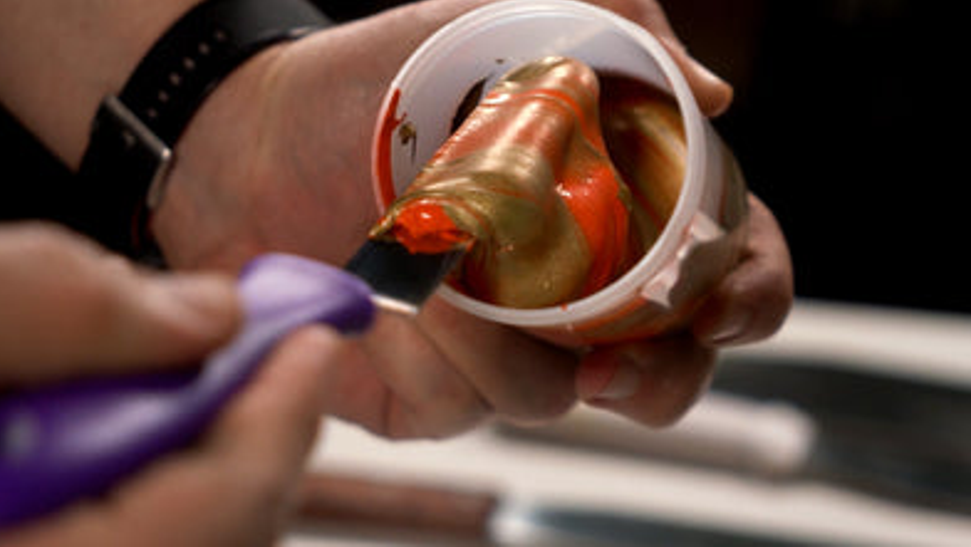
Q: From where this photo was taken, how far away is pixel [709, 449] (cm)? Say it as you would aloud.
A: Fifty-seven centimetres
Q: What's the range from the camera to the cup lip seen at [687, 184] (cm)? Say it as you would aloud.
A: Thirty-seven centimetres
Q: Is pixel [164, 164] located more distant from the camera compared to pixel [873, 426]?
A: No
Q: Estimate the distance from the camera to the white plastic cup seen at [605, 53]. Use cm. Say it as you would aloud.
A: Forty-one centimetres
Q: What distance is there between the white plastic cup seen at [605, 53] and the cup lip seen at [687, 184] (cm)? Say it as you would aloud.
A: Five centimetres
Q: Where along the depth axis is pixel [632, 367], counting from the camera (cm)? Say it as you would aloud.
A: Forty-two centimetres
Q: How far does pixel [873, 426] sit from pixel [709, 449] (cm)? Say it as you would aloud.
A: Seven centimetres
